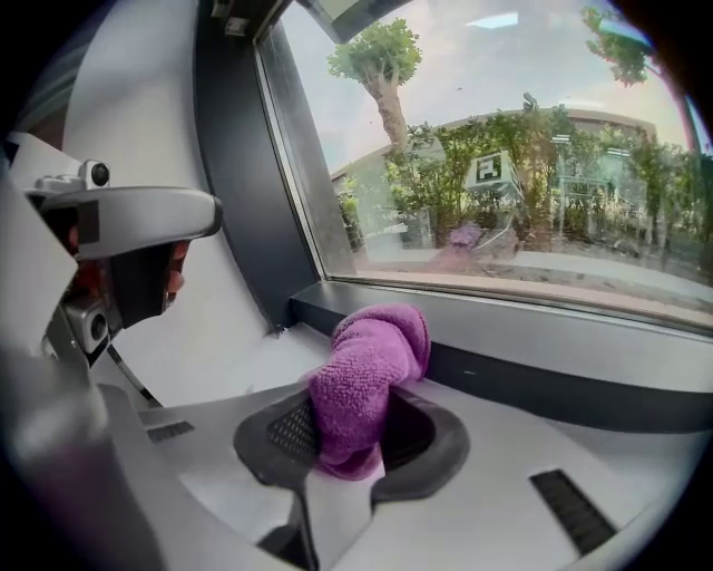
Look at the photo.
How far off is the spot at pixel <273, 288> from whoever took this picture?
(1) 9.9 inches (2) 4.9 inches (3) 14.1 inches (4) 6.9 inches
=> 1
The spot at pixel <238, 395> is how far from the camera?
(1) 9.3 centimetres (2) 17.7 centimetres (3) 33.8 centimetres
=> 2
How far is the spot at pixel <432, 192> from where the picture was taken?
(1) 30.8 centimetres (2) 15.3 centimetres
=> 2
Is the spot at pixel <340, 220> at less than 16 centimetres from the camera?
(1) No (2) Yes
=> 1
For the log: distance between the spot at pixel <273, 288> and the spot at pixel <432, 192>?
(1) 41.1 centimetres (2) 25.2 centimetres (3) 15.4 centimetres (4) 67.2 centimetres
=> 2
